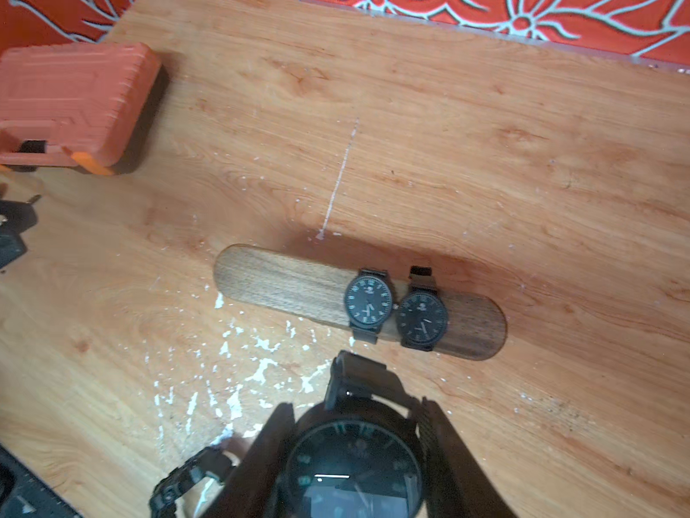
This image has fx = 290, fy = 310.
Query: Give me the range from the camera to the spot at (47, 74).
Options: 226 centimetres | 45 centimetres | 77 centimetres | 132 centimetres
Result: 45 centimetres
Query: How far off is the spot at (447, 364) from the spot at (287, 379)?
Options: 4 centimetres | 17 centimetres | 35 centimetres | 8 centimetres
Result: 17 centimetres
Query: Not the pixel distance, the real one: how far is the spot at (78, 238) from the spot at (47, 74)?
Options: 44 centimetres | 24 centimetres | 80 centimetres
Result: 24 centimetres
